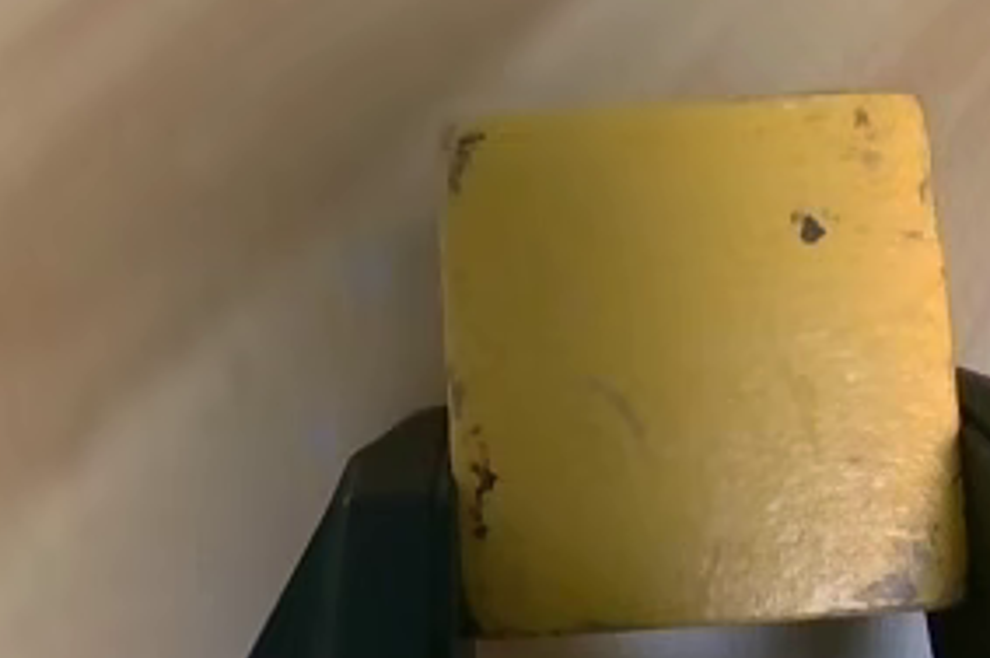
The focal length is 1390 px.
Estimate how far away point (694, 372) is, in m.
0.11
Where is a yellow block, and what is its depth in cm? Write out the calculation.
Pixel: (694, 295)
Edge pixels: (685, 108), (716, 621)
Apparent span = √((716 - 685)² + (621 - 108)²) = 514 px
Actual span ≈ 4.1 cm
Depth = focal length · actual span / apparent span = 1390 · 4.1 / 514 = 11.1 cm
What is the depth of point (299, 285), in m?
0.15
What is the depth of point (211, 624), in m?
0.15
